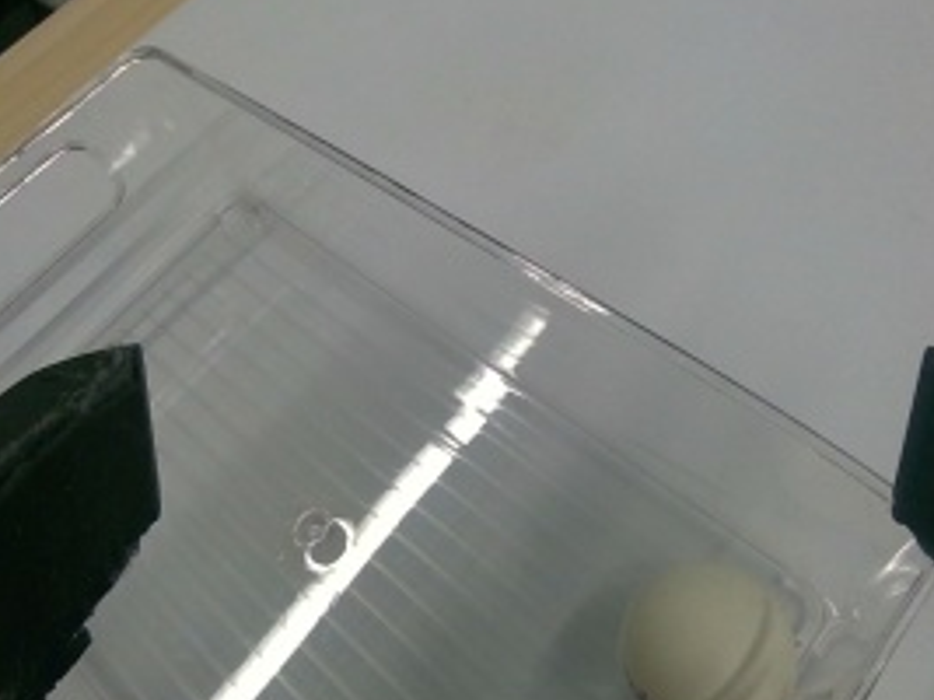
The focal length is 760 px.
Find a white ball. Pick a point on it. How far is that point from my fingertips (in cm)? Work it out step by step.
Where the fingertips would meet: at (523, 372), depth: about 11.4 cm
White ball: at (708, 638), depth: about 17.0 cm
Forward = object depth - fingertip depth = 17.0 - 11.4 = 5.6 cm
Right of the fingertips: about 4.7 cm
Down from the fingertips: about 6.4 cm
Straight-line distance = sqrt(forward^2 + right^2 + down^2) = sqrt(5.6^2 + 4.7^2 + 6.4^2) = 9.7 cm
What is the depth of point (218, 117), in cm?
33.7
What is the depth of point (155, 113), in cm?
34.6
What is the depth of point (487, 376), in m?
0.256
